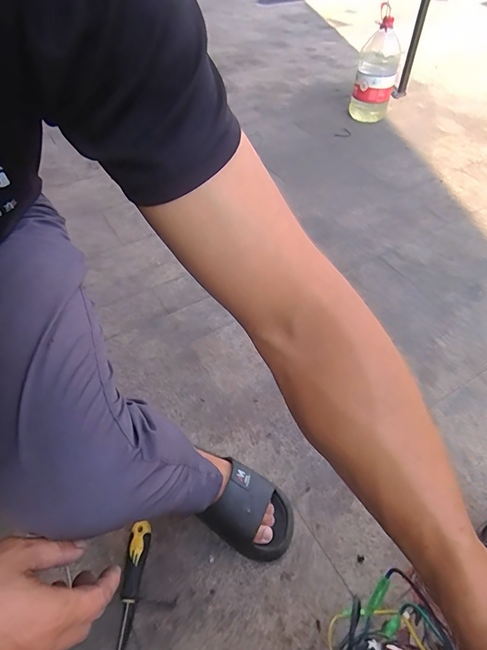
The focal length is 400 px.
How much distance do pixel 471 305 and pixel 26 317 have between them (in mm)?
1000

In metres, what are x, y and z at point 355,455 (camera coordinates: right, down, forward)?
(0.069, 0.081, 0.250)

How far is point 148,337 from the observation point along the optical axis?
913mm

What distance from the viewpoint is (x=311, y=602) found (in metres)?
0.603

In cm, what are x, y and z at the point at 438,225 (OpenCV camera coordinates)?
(59.6, -30.2, 122.9)

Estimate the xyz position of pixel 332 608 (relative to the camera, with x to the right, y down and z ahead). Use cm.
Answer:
(13.3, 42.0, 59.8)

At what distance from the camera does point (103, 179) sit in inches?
52.11

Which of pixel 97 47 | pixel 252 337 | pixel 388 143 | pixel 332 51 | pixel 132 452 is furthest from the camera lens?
pixel 332 51

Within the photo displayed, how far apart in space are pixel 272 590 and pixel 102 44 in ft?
2.266

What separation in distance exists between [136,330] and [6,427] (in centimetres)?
63.3

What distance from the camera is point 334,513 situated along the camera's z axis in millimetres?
682

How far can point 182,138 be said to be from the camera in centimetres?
20.8

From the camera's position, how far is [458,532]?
242 millimetres

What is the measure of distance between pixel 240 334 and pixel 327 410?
2.216 feet

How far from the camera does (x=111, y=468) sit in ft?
0.996

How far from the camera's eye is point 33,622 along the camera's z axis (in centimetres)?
25.7

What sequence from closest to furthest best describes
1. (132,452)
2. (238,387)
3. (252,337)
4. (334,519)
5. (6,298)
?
(252,337), (132,452), (6,298), (334,519), (238,387)

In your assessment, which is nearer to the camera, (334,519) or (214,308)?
(334,519)

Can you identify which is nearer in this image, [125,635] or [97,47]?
[97,47]

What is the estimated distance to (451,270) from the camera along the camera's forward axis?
3.621 ft

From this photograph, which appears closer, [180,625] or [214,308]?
[180,625]

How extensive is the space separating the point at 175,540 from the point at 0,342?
1.559ft

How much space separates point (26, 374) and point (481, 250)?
1.216 m
